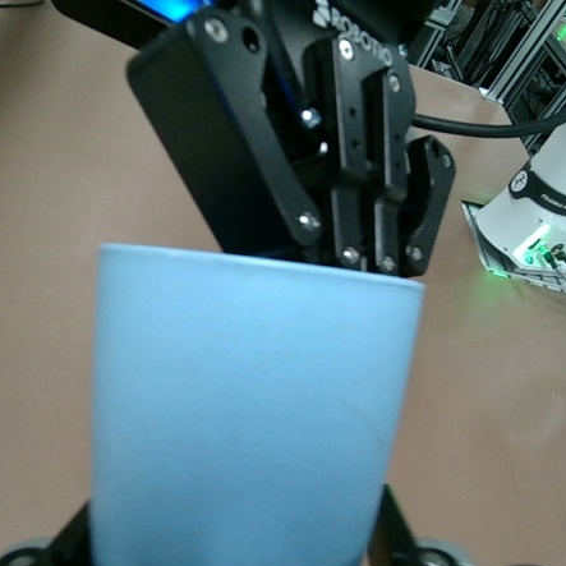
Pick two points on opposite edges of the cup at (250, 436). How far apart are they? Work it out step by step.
True size: about 7.0 cm
Opposite edges: (93, 427), (391, 445)
Size in the image = sqrt((391 - 93)^2 + (445 - 427)^2) = 299 px
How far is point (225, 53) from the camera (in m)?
0.122
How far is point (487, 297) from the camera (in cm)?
82.1
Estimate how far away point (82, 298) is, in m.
0.573
